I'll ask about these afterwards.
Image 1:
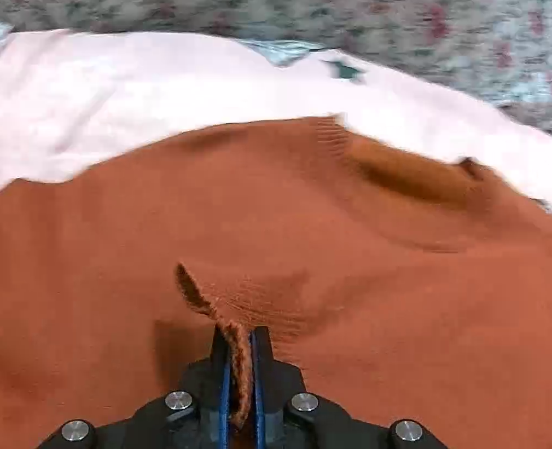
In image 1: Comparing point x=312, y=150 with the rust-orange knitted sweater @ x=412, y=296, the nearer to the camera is the rust-orange knitted sweater @ x=412, y=296.
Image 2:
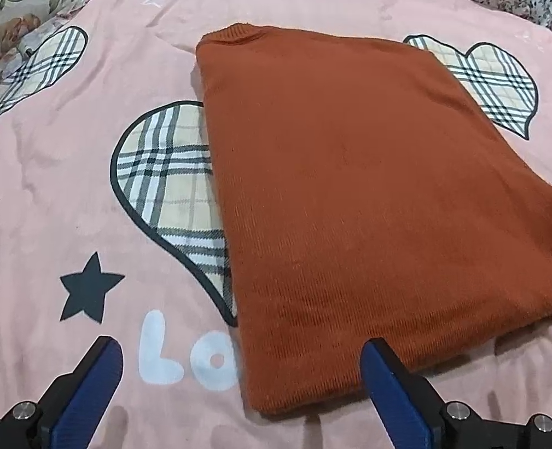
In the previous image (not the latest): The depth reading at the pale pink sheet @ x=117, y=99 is 8.9 in.
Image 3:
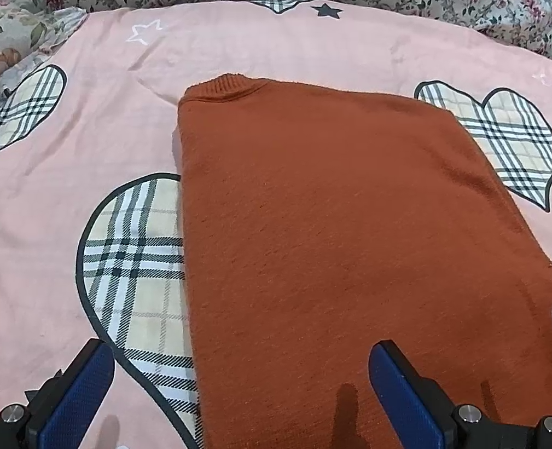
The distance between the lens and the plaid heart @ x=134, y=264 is 7.9 in.
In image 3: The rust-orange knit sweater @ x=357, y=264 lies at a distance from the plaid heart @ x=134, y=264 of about 5.3 in.
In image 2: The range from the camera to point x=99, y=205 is 8.3 in.
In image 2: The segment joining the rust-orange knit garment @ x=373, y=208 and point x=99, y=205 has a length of 7.0 in.
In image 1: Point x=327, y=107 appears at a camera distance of 10.8 in.
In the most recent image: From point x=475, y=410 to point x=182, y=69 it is 14.7 in.
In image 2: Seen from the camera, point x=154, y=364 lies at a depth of 6.1 in.
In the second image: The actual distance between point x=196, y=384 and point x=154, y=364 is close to 1.0 in.
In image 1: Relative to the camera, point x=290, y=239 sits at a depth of 7.1 in.
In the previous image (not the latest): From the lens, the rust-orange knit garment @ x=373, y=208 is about 7.0 in away.
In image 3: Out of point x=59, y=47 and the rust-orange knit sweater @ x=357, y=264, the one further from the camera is point x=59, y=47.
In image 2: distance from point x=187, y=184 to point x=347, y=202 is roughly 4.4 in
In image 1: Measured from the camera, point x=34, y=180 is 6.9 in away.
